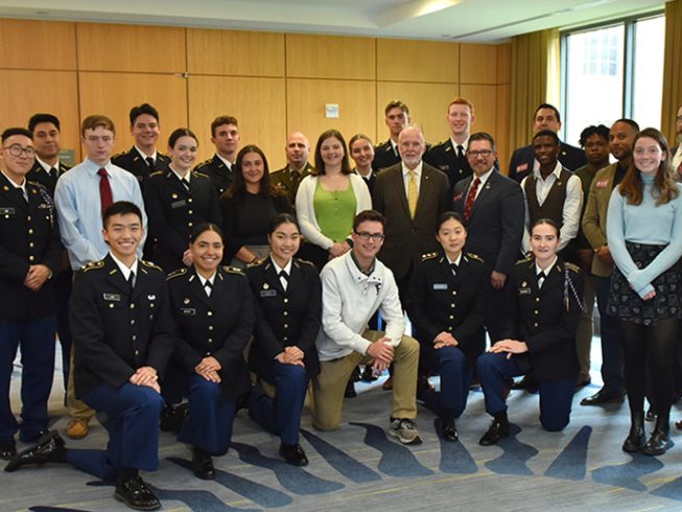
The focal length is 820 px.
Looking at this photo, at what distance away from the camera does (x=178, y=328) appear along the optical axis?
408cm

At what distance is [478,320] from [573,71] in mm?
5165

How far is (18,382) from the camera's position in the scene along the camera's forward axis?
5805 millimetres

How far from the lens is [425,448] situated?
432 cm

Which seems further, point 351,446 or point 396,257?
point 396,257

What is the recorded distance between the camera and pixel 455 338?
4.72 meters

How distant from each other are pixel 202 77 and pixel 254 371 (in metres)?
4.86

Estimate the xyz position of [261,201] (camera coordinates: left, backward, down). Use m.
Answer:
(0.48, -5.00, -0.33)

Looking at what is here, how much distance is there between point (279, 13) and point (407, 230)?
13.2 feet

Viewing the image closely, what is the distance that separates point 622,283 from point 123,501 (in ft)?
8.72

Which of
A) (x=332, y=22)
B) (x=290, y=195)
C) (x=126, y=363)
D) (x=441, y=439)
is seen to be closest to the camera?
(x=126, y=363)

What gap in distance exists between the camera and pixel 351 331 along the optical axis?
4.48m

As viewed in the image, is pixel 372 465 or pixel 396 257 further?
pixel 396 257

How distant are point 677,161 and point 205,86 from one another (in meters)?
5.09

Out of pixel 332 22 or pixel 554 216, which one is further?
pixel 332 22

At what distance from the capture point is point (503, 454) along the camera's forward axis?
4237mm

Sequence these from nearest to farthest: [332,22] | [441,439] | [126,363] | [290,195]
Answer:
[126,363] < [441,439] < [290,195] < [332,22]

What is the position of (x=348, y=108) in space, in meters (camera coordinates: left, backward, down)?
(-0.08, -9.23, -1.66)

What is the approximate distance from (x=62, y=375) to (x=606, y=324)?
3.84 meters

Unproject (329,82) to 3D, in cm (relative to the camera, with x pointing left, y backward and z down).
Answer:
(13, -912, -193)

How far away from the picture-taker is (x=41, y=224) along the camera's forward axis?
416 centimetres

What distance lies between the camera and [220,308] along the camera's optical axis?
4.09 meters

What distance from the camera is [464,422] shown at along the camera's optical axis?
475 centimetres
